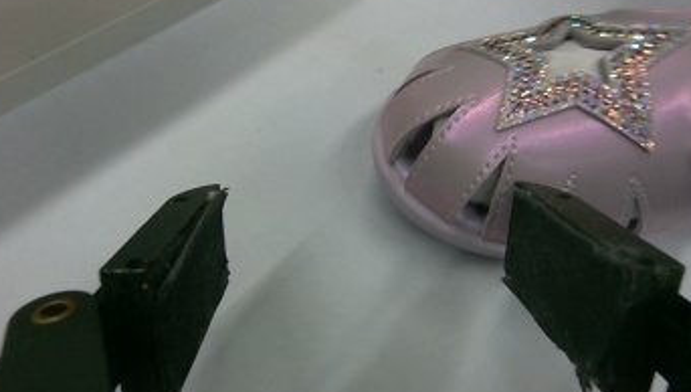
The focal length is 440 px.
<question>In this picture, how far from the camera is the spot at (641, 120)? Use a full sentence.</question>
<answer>The camera sees the spot at (641, 120) at a depth of 4.0in.</answer>
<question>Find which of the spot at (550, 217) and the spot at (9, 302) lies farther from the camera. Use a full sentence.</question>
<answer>Between the spot at (9, 302) and the spot at (550, 217), the one that lies farther from the camera is the spot at (9, 302).</answer>
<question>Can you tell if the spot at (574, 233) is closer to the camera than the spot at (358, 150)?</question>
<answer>Yes</answer>
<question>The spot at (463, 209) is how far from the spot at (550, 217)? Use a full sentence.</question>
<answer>A straight line from the spot at (550, 217) to the spot at (463, 209) would be 1.3in long.</answer>
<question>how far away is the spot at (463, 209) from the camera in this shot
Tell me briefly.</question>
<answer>The spot at (463, 209) is at a depth of 4.3in.</answer>
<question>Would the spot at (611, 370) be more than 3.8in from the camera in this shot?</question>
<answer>No</answer>
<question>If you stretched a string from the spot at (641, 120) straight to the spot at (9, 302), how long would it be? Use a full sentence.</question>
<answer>The spot at (9, 302) lies at a distance from the spot at (641, 120) of about 6.5in.</answer>
